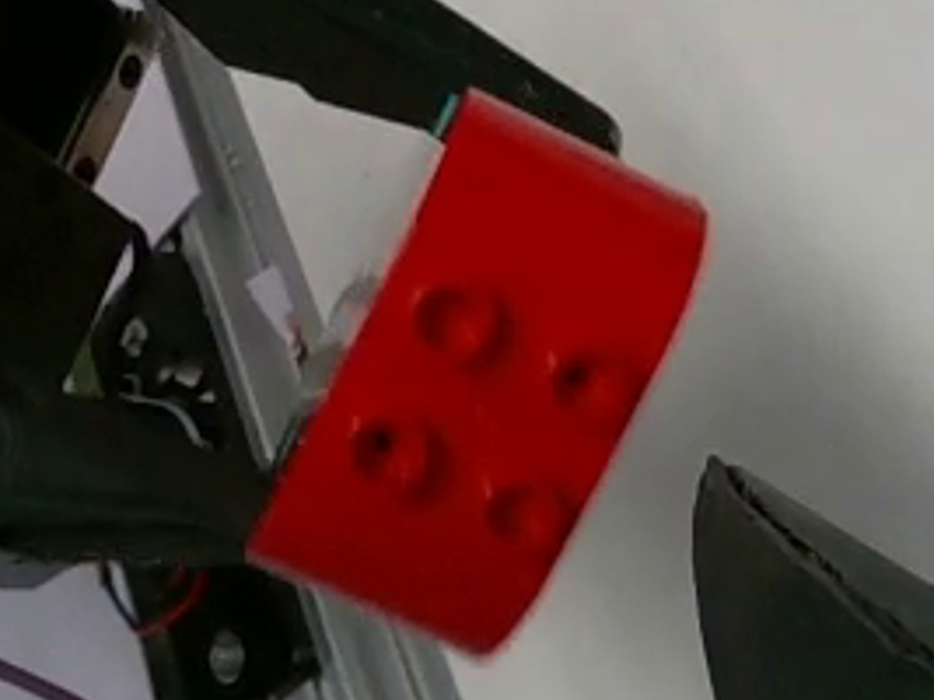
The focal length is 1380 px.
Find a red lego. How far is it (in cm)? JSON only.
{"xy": [442, 474], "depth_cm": 15.1}
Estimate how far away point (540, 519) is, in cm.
15.1
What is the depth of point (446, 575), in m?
0.154
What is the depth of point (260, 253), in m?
0.584
